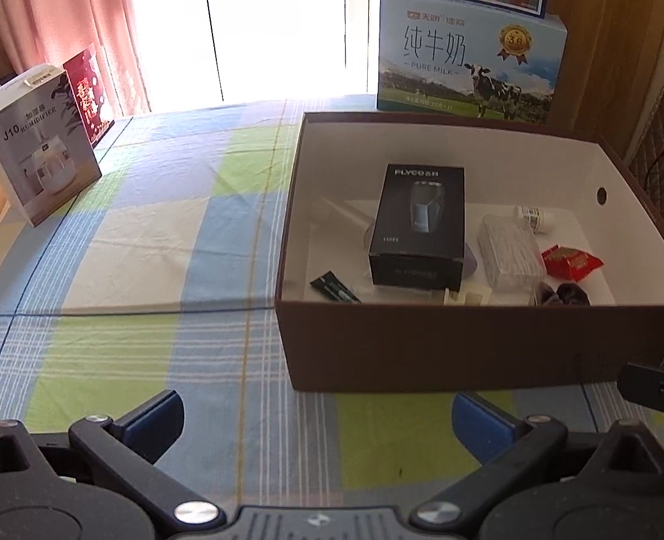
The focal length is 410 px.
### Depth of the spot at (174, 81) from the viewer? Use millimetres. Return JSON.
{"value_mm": 1437}

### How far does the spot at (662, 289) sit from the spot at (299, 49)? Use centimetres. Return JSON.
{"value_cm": 162.6}

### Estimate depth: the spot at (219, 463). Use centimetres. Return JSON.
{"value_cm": 27.7}

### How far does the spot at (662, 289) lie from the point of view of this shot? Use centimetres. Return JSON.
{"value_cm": 27.6}

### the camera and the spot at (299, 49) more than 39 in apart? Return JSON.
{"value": true}

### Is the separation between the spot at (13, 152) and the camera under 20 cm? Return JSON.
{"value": false}

